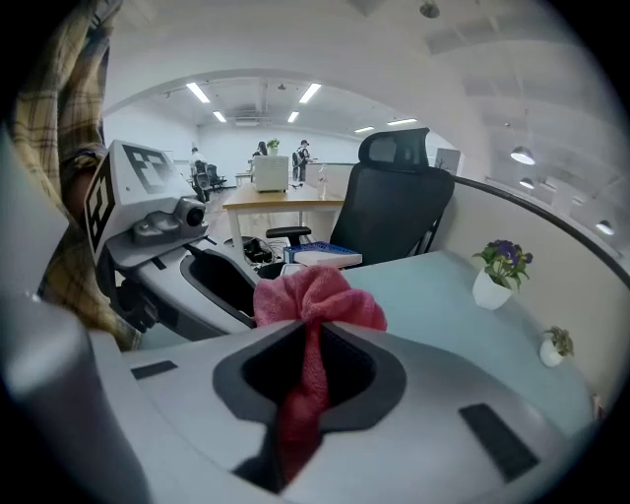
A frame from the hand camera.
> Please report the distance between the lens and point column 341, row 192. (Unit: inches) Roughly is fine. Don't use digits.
Forty-two inches
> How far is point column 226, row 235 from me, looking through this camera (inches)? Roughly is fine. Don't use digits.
Ninety-one inches
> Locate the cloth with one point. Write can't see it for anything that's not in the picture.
column 315, row 296
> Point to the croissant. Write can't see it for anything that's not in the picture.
can't see it
